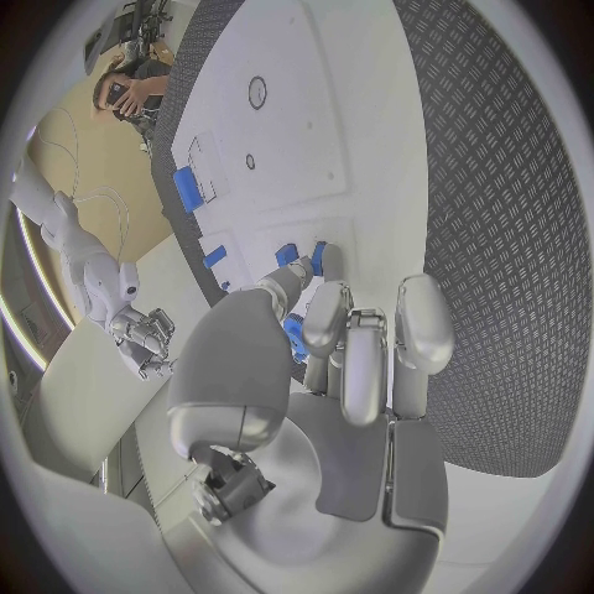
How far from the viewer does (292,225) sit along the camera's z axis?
14.7 cm

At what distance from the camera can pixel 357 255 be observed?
0.123 m

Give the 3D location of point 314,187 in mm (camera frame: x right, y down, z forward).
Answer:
(11, -66, 114)

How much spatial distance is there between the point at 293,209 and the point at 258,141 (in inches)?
2.36

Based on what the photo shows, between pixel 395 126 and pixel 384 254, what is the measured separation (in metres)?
0.067

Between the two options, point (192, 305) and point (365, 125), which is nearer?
point (365, 125)

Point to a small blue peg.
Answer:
(295, 334)

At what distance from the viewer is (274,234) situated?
0.558ft

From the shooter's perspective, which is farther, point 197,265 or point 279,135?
point 197,265

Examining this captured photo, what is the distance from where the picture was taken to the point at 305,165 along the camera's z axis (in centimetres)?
10.9

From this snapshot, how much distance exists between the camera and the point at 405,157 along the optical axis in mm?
70

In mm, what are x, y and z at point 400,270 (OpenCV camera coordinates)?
(71, -16, 107)

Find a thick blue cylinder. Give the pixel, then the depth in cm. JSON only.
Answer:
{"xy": [186, 185], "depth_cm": 21.3}

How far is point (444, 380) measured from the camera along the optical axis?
138 mm

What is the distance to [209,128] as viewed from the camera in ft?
0.477

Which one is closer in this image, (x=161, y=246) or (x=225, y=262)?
(x=225, y=262)

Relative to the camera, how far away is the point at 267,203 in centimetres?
15.2

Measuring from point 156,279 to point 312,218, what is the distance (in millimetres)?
2488

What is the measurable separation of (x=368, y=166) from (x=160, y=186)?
0.661 metres
